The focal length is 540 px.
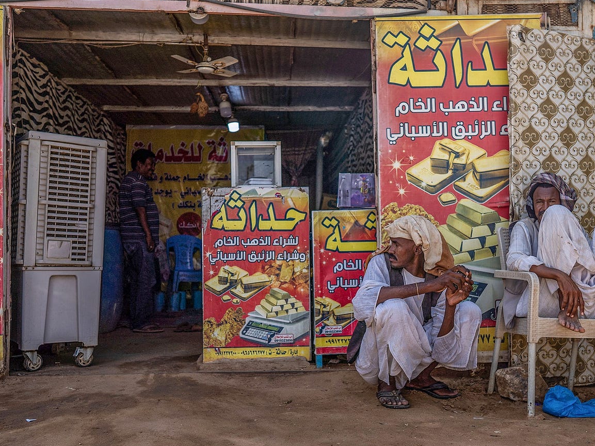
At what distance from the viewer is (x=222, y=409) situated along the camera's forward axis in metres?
3.37

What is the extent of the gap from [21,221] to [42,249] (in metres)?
0.28

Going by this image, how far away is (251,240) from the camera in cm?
453

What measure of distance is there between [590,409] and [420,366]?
991 millimetres

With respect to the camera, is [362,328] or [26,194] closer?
[362,328]

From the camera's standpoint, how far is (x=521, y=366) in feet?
12.3

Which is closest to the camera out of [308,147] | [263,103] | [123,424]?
[123,424]

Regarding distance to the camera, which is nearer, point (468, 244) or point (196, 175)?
point (468, 244)

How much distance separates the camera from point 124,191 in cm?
690

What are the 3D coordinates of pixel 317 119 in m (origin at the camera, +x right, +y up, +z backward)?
(0.33, 1.77, -9.34)

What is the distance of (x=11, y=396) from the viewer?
12.0 ft

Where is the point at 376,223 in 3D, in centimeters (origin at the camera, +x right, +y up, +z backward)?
(65, 0, -454)

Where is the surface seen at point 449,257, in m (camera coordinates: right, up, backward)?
(0.98, -0.22, -3.58)

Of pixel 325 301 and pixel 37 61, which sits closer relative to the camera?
pixel 325 301

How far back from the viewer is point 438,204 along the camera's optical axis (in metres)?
4.41

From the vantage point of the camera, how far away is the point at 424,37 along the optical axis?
4474 mm

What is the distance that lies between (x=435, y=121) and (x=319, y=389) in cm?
228

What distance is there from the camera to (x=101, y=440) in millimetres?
2719

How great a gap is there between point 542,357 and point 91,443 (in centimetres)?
320

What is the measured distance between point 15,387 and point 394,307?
2.80m

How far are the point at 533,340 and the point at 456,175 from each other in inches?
62.3

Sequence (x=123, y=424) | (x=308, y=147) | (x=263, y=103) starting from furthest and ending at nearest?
(x=308, y=147) → (x=263, y=103) → (x=123, y=424)

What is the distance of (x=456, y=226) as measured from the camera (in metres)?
4.40
